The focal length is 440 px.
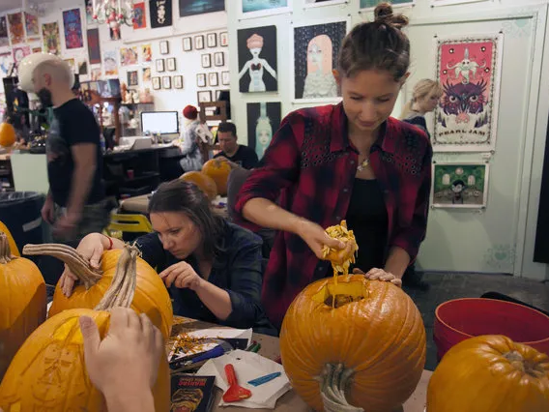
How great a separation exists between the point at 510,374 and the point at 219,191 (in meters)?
3.64

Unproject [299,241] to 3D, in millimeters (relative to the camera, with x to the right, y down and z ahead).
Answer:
(81, 117, 1465)

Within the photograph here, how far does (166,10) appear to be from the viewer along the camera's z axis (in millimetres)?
7513

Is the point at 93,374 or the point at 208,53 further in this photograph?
the point at 208,53

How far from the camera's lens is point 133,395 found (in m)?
0.63

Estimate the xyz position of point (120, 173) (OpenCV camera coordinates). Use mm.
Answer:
(-1931, -405, 5504)

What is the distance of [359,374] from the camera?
2.94 feet

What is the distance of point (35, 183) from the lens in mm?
4455

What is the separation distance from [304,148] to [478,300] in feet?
2.24

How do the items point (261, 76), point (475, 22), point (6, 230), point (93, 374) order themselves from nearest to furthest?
point (93, 374) → point (6, 230) → point (475, 22) → point (261, 76)

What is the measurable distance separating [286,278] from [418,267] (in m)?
3.23

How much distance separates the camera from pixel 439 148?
412 centimetres

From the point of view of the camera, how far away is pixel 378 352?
887 mm

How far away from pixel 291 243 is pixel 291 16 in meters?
3.51

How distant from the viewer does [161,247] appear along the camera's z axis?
1895mm

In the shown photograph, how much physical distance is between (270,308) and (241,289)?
0.22 meters

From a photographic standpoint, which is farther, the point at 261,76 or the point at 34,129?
the point at 34,129

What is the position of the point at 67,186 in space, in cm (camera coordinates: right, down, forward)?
(-132, -13, 280)

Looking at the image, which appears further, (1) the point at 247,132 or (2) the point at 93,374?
(1) the point at 247,132

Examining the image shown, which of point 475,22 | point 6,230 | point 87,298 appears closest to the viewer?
point 87,298

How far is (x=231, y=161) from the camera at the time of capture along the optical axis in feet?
14.4

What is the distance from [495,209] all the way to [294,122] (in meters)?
3.33

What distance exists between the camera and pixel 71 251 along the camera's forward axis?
3.17ft
